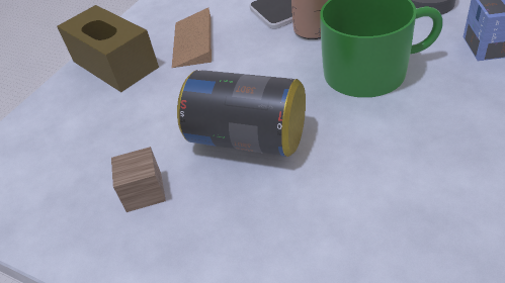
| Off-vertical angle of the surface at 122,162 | 90 degrees |
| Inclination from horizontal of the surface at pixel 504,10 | 1 degree |
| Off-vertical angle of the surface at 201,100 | 54 degrees |
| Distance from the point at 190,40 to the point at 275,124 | 26cm |
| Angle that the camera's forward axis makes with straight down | 45 degrees |
